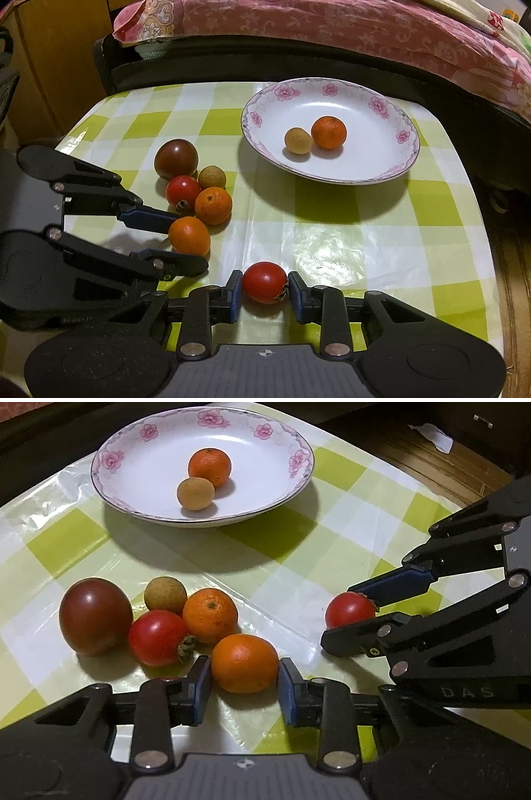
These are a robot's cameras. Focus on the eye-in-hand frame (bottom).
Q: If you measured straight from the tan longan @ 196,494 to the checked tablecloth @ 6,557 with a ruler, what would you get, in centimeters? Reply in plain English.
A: The actual distance between the tan longan @ 196,494 and the checked tablecloth @ 6,557 is close to 16.2 centimeters.
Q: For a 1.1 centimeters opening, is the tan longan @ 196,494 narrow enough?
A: no
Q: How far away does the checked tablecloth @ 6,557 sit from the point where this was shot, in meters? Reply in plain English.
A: The z-distance from the camera to the checked tablecloth @ 6,557 is 0.203 meters.
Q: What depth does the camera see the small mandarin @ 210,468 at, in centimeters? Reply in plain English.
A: Seen from the camera, the small mandarin @ 210,468 lies at a depth of 23.3 centimeters.
